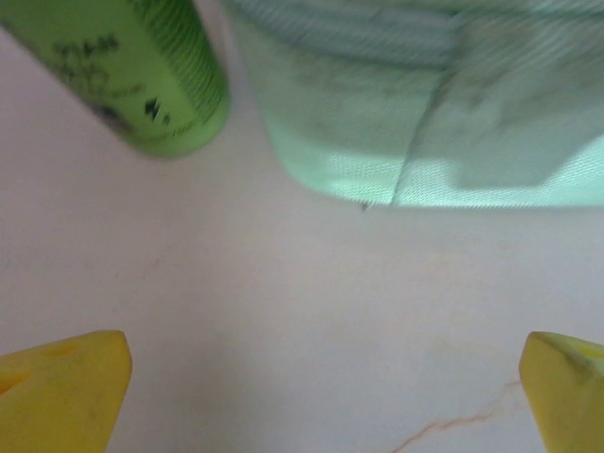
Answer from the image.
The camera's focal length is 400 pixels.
### Which way should the end effector shift to line up with the green bottle @ (119, 35), left or right?
[A] left [B] right
[A]

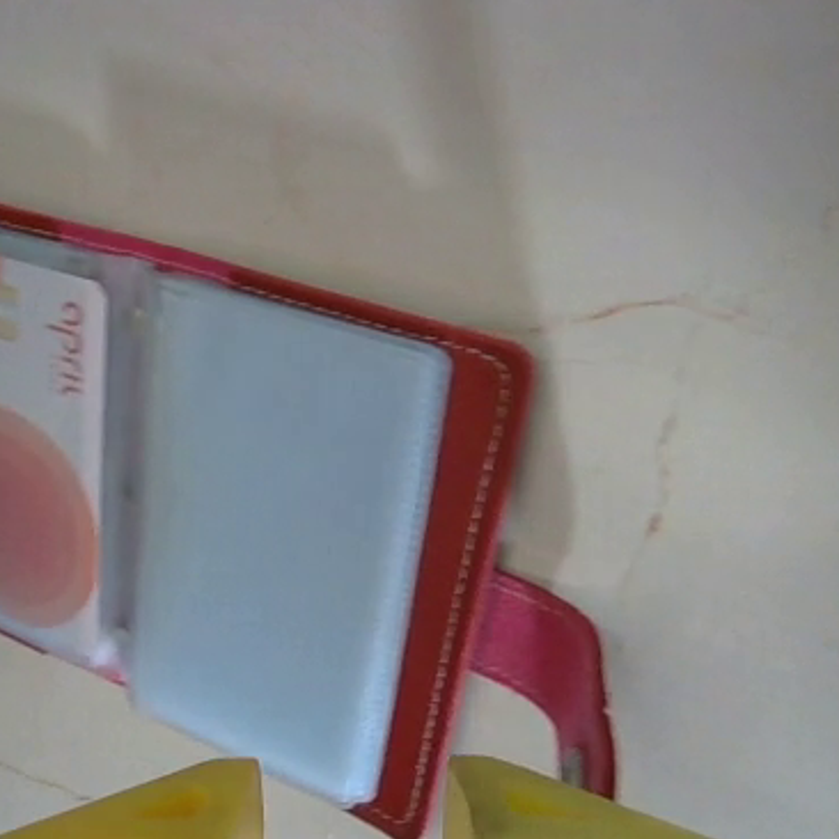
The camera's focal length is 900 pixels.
### Which way should the end effector shift to line up with the card holder @ (287, 452), left or right?
[A] right [B] left
[B]

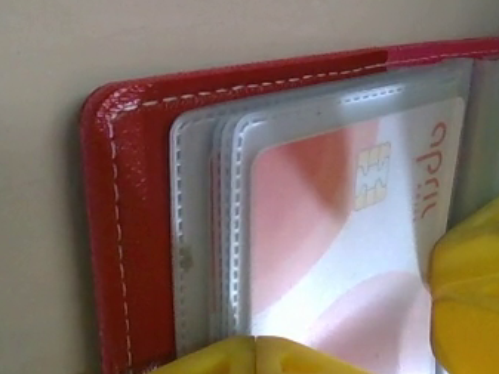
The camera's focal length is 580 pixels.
### Which way should the end effector shift to line up with the red wallet @ (129, 116), left or right?
[A] right [B] left
[B]

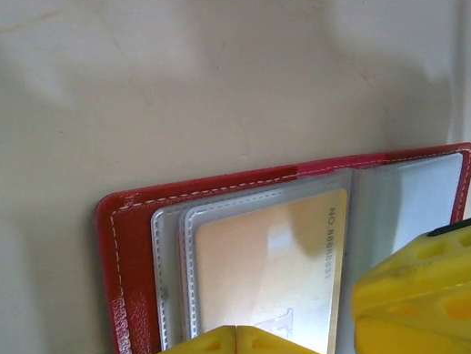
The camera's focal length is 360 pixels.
### Which way should the end effector shift to line up with the red wallet @ (125, 211), left or right?
[A] left [B] right
[A]

